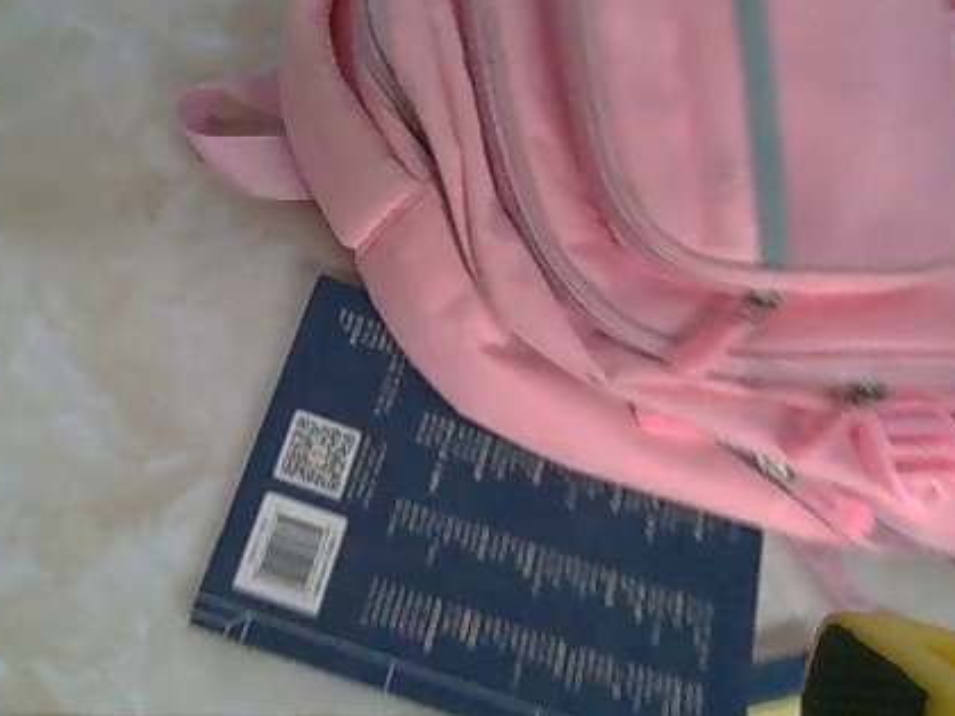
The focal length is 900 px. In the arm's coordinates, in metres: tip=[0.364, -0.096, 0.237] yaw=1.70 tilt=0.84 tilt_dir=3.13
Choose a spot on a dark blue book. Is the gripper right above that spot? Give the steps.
Dark blue book: at (503, 560)
Going straight down, the gripper lands at: (252, 664)
Offset right in the image ≈ 0.083 m
Offset up in the image ≈ 0.035 m
Image right, in the arm's axes = (cos(yaw), sin(yaw)) = (cos(1.70), sin(1.70)) = (-0.129, 0.992)
Image up, in the arm's axes = (-sin(yaw), cos(yaw)) = (-0.992, -0.129)
Move = offset right × image right + offset up × image up = 0.083 × (-0.129, 0.992) + 0.035 × (-0.992, -0.129) = (-0.045, 0.078) m
Goal = tip + move = (0.364, -0.096) + (-0.045, 0.078) = (0.319, -0.018) m
Length of the move = √((-0.045)² + 0.078²) = 0.090 m
Lined up (within 0.02 m)? 0.090 ≥ 0.02, so no
